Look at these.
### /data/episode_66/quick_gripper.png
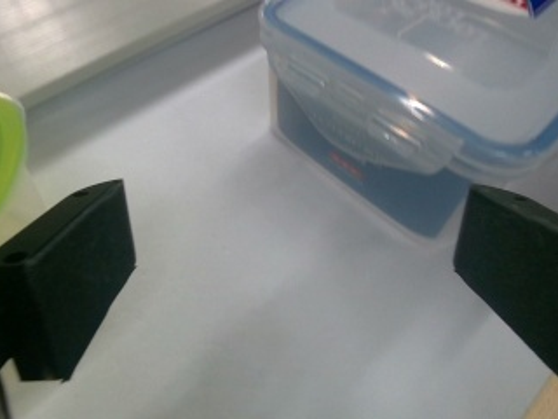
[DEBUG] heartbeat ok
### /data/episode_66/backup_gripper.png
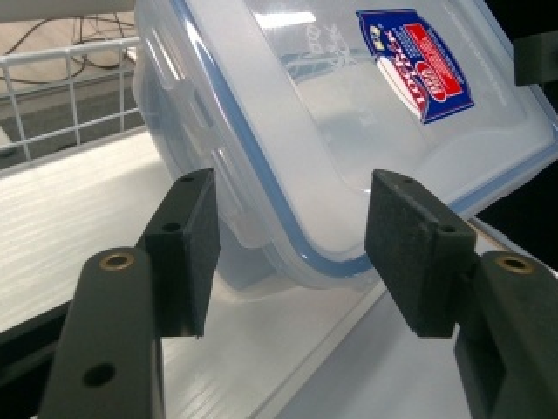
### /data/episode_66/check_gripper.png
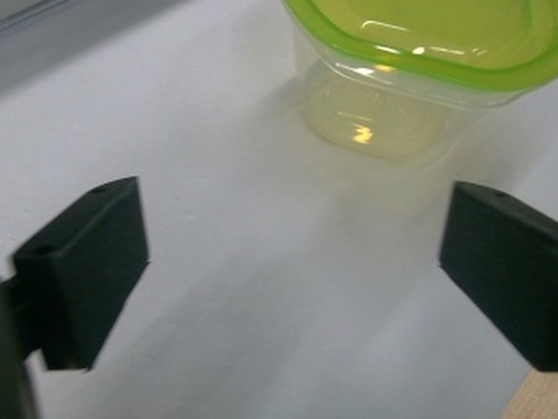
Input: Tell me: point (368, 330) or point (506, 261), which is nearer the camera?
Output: point (506, 261)
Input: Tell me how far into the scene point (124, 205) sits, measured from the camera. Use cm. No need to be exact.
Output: 9
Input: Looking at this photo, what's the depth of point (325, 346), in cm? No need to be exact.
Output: 13
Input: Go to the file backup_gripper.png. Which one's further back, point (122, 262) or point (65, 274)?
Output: point (65, 274)
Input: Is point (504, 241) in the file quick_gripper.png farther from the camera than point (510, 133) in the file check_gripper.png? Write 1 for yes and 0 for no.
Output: 0
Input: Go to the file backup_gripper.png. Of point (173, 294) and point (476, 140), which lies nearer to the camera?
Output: point (173, 294)
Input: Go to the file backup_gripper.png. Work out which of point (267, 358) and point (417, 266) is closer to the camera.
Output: point (417, 266)
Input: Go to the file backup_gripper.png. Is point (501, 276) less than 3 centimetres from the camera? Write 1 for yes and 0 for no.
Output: 0
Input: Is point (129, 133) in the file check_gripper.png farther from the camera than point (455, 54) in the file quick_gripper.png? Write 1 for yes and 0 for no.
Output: 1
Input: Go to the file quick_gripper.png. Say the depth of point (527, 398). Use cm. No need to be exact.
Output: 14
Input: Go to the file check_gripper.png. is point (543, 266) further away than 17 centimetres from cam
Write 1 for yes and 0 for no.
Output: 0
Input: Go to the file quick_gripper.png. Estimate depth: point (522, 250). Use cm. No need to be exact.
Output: 8
